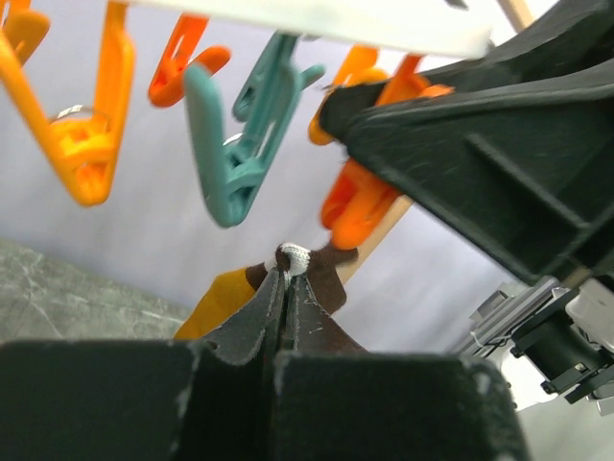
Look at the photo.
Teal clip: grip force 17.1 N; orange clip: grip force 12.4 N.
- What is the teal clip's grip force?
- 17.1 N
- If I'm looking through this camera, how far away is the orange clip @ (359, 206)?
- 0.117 metres.
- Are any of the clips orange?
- Yes, several of the clips are orange.
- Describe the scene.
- Orange and teal plastic clips hang from a white frame at the top, with a large black gripper jaw reaching in from the right beside an orange clip. Below, a brown, yellow and white piece of fabric sits at the tip of a dark gripper. Behind are a pale wall, a grey floor and some dark equipment at the right.
- Estimate the distance from the camera to the teal clip @ (240, 143).
- 0.109 metres.
- Looking at this photo, what's the depth of the point at (428, 48)?
- 0.101 metres.
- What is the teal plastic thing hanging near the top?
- A clip, like a clothespin
